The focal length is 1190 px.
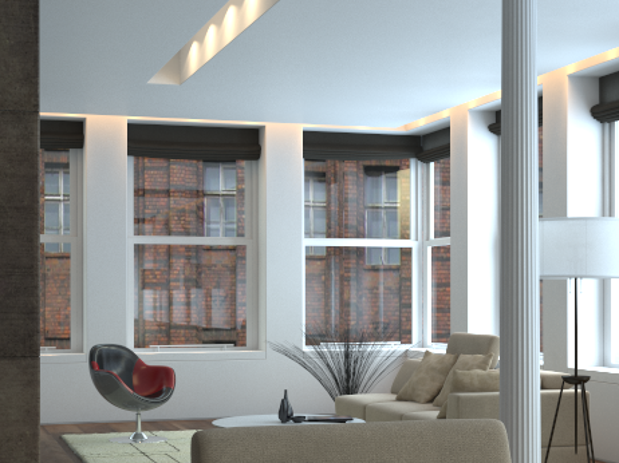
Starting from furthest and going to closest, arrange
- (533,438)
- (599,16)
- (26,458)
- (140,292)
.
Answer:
(140,292), (599,16), (533,438), (26,458)

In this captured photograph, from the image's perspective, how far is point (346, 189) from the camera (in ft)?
42.2

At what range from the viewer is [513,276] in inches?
204

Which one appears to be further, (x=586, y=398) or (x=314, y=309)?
(x=314, y=309)

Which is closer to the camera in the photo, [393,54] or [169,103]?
[393,54]

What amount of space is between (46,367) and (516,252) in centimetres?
726

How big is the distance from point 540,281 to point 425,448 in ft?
25.9

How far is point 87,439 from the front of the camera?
33.1 feet

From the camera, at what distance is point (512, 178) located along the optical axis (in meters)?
5.23

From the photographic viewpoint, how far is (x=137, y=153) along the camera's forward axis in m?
12.1

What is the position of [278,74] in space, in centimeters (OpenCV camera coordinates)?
(-25, -124, 944)

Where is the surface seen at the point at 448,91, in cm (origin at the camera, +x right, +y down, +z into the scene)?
(119, -119, 1025)

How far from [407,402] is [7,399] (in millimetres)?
5131

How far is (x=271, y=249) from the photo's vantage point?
12211 mm

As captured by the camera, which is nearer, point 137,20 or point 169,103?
point 137,20

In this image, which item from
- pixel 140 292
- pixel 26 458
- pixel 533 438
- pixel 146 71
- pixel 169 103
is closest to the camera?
pixel 26 458

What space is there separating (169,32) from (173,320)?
15.8 feet

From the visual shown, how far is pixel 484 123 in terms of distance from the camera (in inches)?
445

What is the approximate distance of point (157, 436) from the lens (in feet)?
33.4

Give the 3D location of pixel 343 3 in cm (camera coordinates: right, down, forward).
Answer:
(20, -136, 717)

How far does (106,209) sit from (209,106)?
5.22ft

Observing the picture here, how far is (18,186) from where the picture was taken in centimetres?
486

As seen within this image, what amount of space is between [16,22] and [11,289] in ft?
3.58
